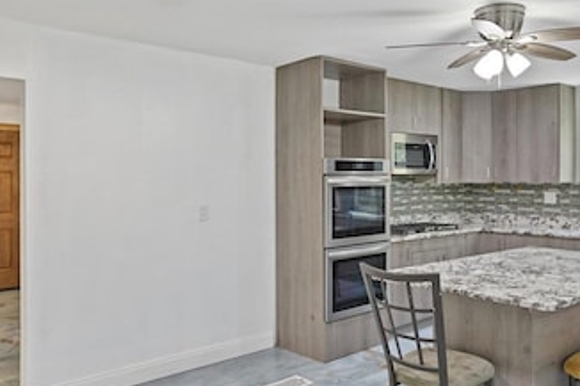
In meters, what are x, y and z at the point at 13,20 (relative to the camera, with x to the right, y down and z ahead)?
(-1.60, -1.01, 3.45)

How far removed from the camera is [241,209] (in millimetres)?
4500

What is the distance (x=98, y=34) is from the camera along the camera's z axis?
3738mm

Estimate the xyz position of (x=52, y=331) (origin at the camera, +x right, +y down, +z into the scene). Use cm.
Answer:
(-146, 87, 365)

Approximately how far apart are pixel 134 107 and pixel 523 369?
9.75 feet

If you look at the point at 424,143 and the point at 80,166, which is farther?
the point at 424,143

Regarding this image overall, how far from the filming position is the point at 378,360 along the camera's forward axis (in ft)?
13.9

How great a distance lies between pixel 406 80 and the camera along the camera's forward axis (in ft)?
17.2

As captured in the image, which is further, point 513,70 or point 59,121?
point 59,121

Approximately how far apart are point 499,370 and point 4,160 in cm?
676

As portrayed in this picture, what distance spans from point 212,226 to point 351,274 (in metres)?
1.16

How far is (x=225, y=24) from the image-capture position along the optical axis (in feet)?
11.2

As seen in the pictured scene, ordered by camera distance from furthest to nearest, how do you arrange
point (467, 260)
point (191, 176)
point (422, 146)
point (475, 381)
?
1. point (422, 146)
2. point (191, 176)
3. point (467, 260)
4. point (475, 381)

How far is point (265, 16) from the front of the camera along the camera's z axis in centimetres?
324

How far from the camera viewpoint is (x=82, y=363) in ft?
12.3

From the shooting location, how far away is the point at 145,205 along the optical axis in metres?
4.03

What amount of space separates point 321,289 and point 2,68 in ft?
8.34

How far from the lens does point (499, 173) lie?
5.78m

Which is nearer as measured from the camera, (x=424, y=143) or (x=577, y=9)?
(x=577, y=9)

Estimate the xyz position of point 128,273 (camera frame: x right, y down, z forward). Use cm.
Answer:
(-109, 55, 396)

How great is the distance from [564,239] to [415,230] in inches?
55.3

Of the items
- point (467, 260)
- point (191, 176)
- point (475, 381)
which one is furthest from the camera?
point (191, 176)

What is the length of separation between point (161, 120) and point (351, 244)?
1.72 meters
